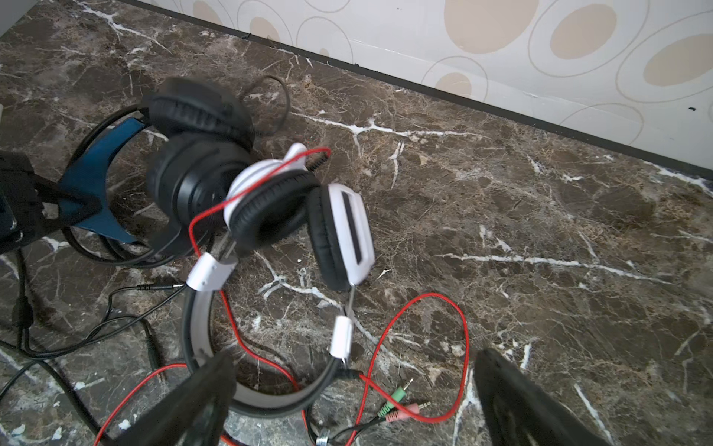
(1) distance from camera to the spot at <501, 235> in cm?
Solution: 31.3 cm
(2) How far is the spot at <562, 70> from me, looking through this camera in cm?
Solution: 33.2 cm
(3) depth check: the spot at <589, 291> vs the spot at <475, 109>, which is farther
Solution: the spot at <475, 109>
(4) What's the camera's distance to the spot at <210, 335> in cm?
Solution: 27.3 cm
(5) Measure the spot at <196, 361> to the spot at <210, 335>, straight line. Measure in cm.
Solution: 3.2 cm
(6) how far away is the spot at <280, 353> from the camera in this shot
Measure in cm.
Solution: 26.8 cm
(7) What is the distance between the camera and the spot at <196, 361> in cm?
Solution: 24.3 cm
